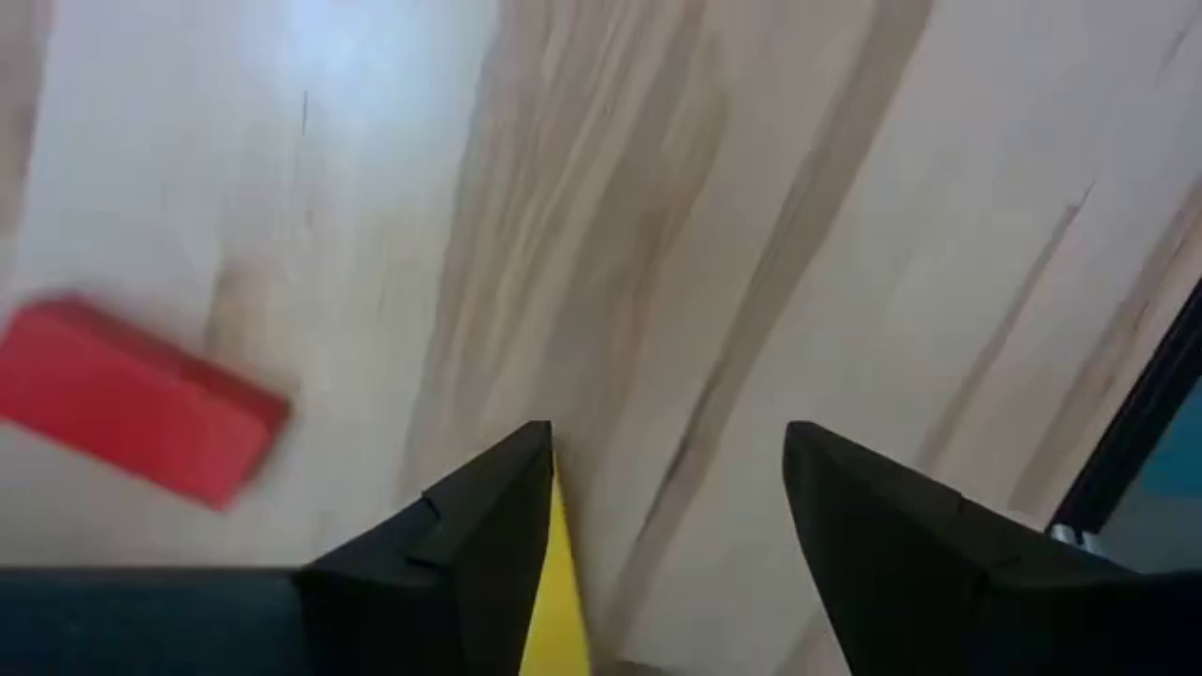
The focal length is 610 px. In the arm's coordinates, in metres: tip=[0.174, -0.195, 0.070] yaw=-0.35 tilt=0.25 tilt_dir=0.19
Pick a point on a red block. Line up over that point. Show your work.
Red block: at (139, 404)
Where the gripper would land: (592, 359)
Offset right in the picture ≈ -0.113 m
Offset up in the picture ≈ -0.004 m
Picture right, in the arm's axes = (cos(yaw), sin(yaw)) = (cos(-0.35), sin(-0.35)) = (0.939, -0.343)
Picture up, in the arm's axes = (-sin(yaw), cos(yaw)) = (0.343, 0.939)
Move = offset right × picture right + offset up × picture up = -0.113 × (0.939, -0.343) + (-0.004) × (0.343, 0.939) = (-0.107, 0.035) m
Goal = tip + move = (0.174, -0.195) + (-0.107, 0.035) = (0.067, -0.160) m
Distance to move = √((-0.107)² + 0.035²) = 0.113 m
Lined up before moving (within 0.02 m)? 0.113 ≥ 0.02, so no
